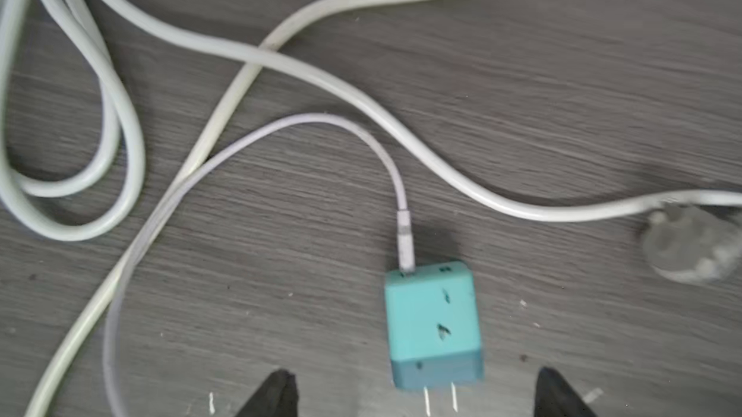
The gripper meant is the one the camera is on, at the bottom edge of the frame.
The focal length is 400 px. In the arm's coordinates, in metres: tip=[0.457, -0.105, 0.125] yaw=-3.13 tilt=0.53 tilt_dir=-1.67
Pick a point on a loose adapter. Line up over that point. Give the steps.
Loose adapter: pixel (432, 320)
Going straight down, the gripper lands at: (394, 307)
Error right in the picture ≈ 0.016 m
Error up in the picture ≈ -0.006 m
Picture right, in the arm's axes = (cos(yaw), sin(yaw)) = (cos(-3.13), sin(-3.13)) = (-1.000, -0.012)
Picture up, in the arm's axes = (-sin(yaw), cos(yaw)) = (0.012, -1.000)
Move = error right * picture right + error up * picture up = 0.016 * (-1.000, -0.012) + (-0.006) * (0.012, -1.000) = (-0.016, 0.006) m
New position = tip + move = (0.457, -0.105) + (-0.016, 0.006) = (0.441, -0.099) m
Length of the move = sqrt((-0.016)^2 + 0.006^2) = 0.017 m
Already lined up (within 0.02 m)? 0.017 < 0.02, so yes
